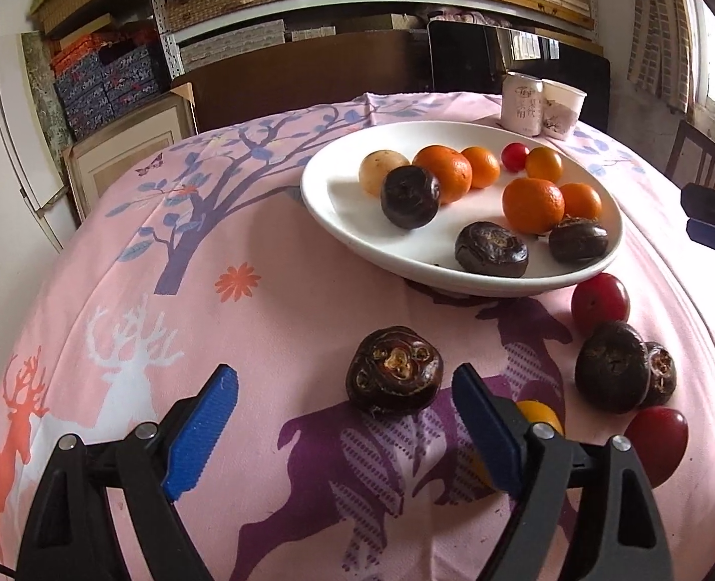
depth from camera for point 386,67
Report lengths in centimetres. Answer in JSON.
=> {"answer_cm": 87.6}
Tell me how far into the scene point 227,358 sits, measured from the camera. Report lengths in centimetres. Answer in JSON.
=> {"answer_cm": 15.4}
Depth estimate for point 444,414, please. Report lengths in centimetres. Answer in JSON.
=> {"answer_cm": 12.8}
